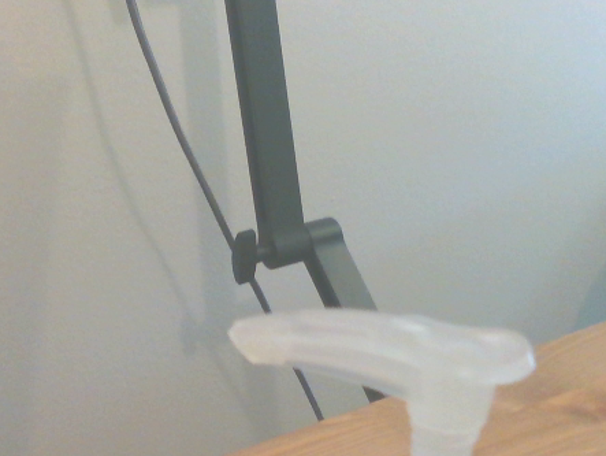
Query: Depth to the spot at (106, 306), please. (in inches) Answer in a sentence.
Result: The spot at (106, 306) has a depth from the camera of 25.3 inches.
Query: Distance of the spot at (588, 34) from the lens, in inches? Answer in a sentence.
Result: The camera sees the spot at (588, 34) at a depth of 33.1 inches.
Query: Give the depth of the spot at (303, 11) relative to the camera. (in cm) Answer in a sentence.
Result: Looking through the camera, the spot at (303, 11) is about 65.8 centimeters away.
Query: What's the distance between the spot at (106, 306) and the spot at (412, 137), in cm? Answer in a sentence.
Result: A string stretched from the spot at (106, 306) to the spot at (412, 137) would measure 31.3 centimeters.
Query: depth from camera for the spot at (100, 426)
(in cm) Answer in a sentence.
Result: The depth of the spot at (100, 426) is 67.5 centimeters.
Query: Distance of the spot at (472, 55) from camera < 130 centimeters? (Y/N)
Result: Y
